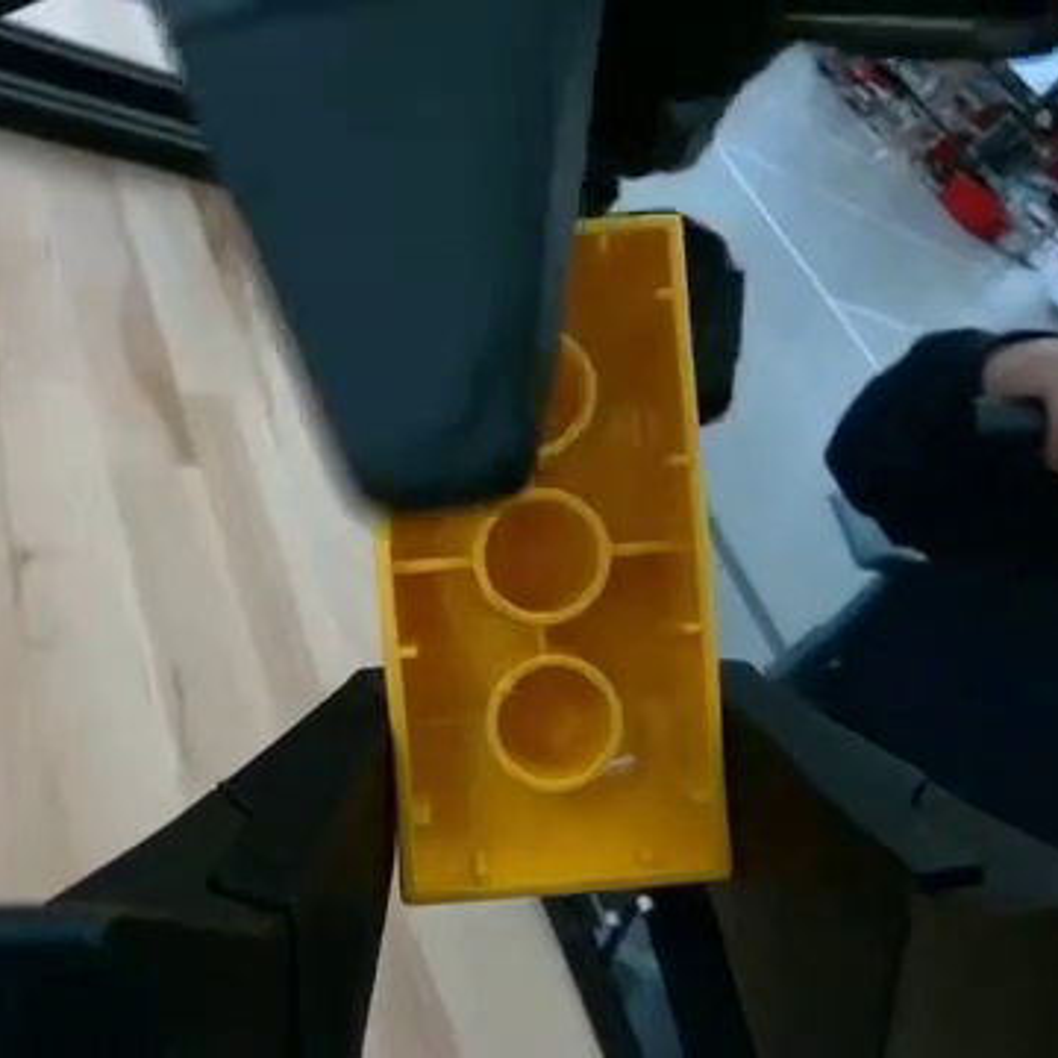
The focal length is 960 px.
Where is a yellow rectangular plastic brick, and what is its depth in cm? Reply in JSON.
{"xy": [548, 615], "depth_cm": 8.7}
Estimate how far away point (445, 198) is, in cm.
5.5
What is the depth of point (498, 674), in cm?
9.1
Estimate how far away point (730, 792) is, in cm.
8.8
